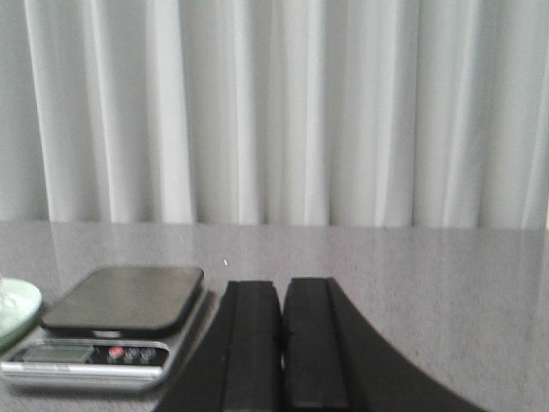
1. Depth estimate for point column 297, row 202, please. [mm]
841 mm
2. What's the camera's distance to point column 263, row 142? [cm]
81.8 cm
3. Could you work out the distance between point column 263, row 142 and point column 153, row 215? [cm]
28.1 cm
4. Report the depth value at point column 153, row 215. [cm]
88.7 cm
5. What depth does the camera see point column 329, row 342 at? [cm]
8.6 cm
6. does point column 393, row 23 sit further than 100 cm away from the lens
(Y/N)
N
